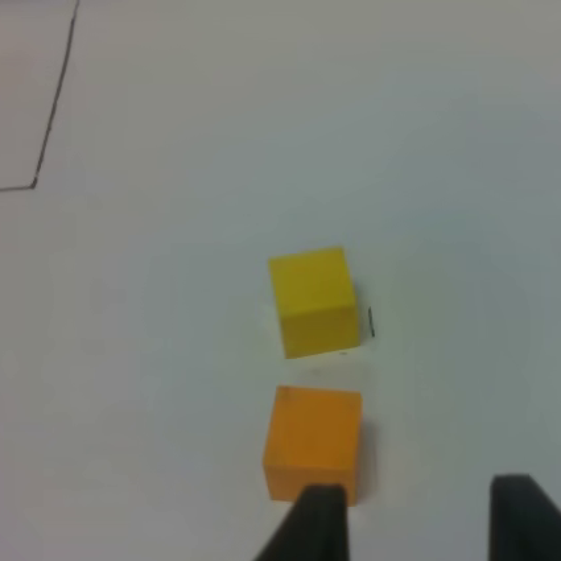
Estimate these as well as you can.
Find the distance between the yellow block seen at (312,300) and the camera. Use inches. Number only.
16.1
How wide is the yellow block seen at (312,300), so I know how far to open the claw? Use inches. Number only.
1.6
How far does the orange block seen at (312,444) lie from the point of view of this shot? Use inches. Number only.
14.2
